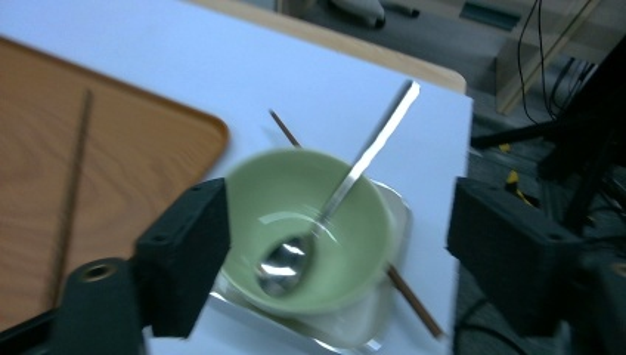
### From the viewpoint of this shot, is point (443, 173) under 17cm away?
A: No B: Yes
A

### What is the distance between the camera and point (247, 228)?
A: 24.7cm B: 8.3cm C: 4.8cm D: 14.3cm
A

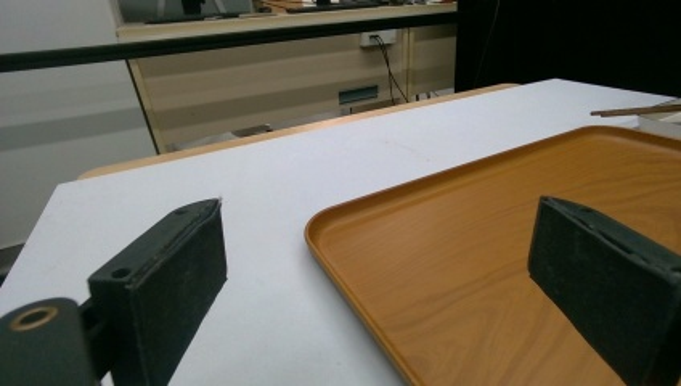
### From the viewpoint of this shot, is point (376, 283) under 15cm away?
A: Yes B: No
B

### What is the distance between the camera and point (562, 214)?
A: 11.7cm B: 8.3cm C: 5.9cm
B

